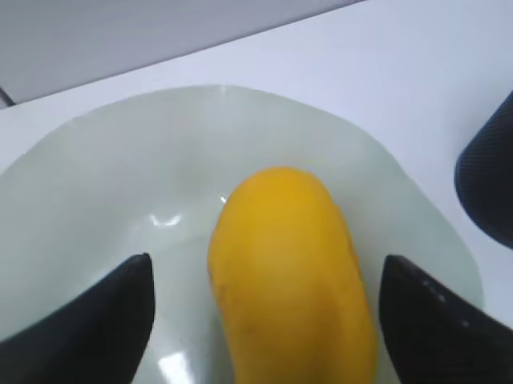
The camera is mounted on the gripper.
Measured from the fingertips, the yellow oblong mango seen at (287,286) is 30 millimetres away.
